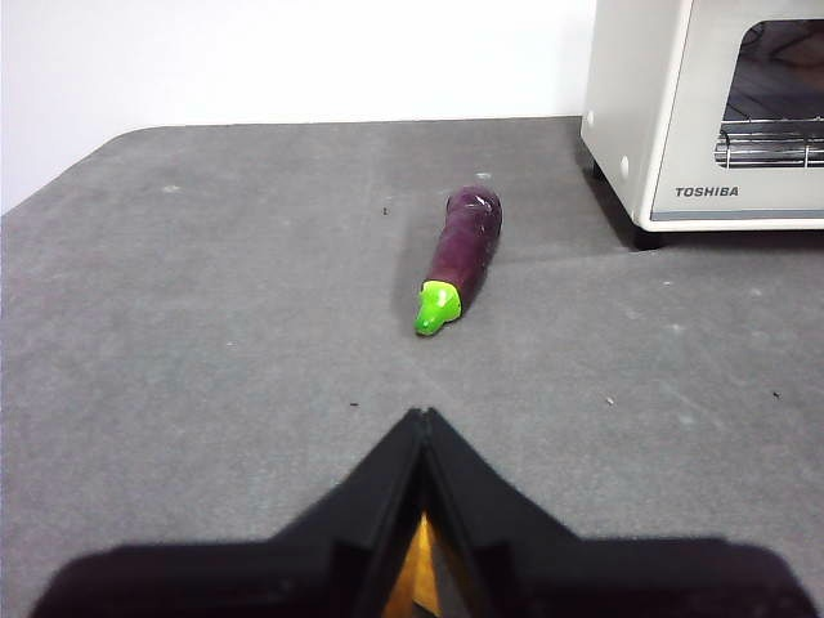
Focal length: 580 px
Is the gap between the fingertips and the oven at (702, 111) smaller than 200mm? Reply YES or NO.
NO.
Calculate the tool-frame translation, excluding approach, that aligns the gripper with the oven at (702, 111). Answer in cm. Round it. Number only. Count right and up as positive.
17, 6
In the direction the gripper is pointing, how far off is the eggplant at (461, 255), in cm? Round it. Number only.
26
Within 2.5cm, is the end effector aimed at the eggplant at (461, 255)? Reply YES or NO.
NO.
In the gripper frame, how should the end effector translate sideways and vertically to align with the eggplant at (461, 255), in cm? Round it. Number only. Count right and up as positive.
3, -3
